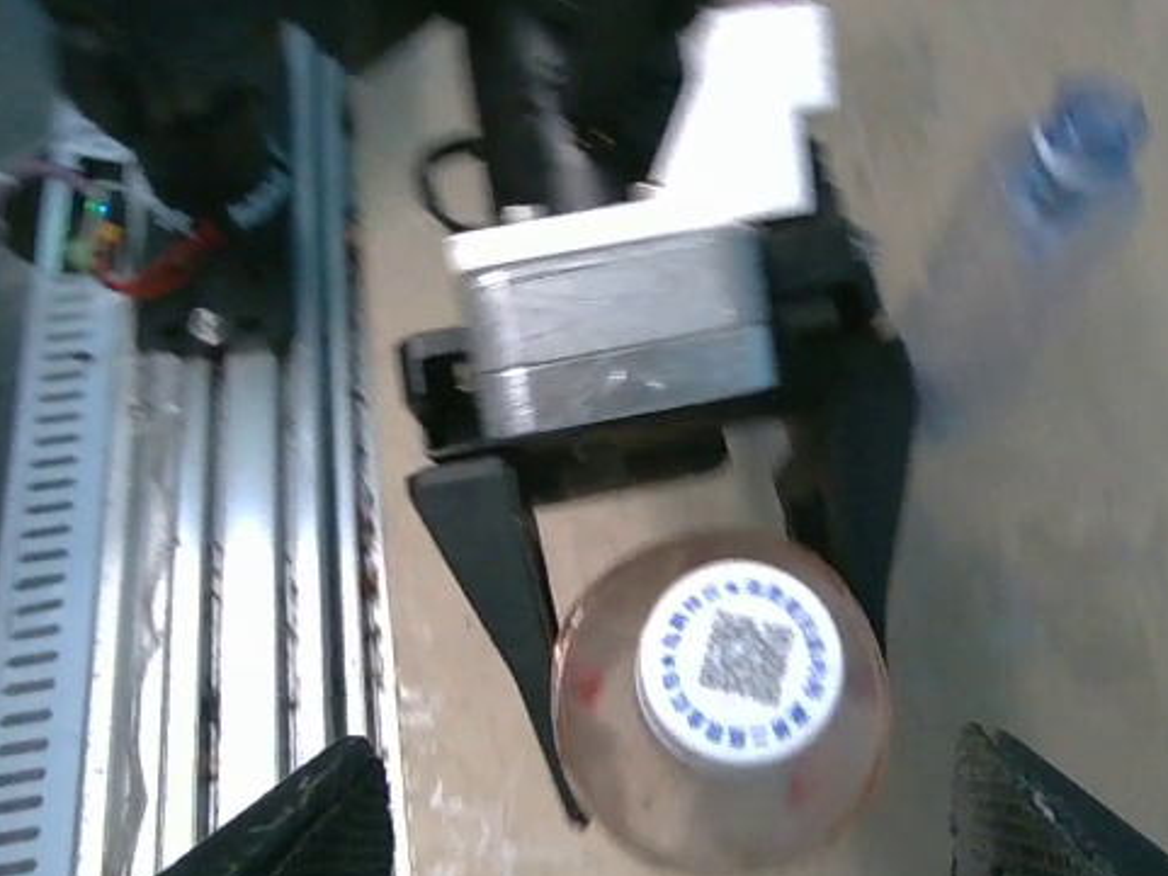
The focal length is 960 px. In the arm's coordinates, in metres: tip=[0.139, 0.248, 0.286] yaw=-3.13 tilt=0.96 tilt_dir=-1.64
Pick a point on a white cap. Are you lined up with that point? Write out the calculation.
White cap: at (739, 680)
Going straight down, the gripper lands at: (625, 850)
Error right in the image ~ 0.013 m
Error up in the image ~ 0.019 m
Image right, in the arm's axes = (cos(yaw), sin(yaw)) = (cos(-3.13), sin(-3.13)) = (-1.000, -0.012)
Image up, in the arm's axes = (-sin(yaw), cos(yaw)) = (0.012, -1.000)
Move = error right * image right + error up * image up = 0.013 * (-1.000, -0.012) + 0.019 * (0.012, -1.000) = (-0.013, -0.019) m
Goal = tip + move = (0.139, 0.248) + (-0.013, -0.019) = (0.126, 0.229) m
Distance to move = sqrt((-0.013)**2 + (-0.019)**2) = 0.023 m
Lined up (within 0.02 m)? 0.023 >= 0.02, so no
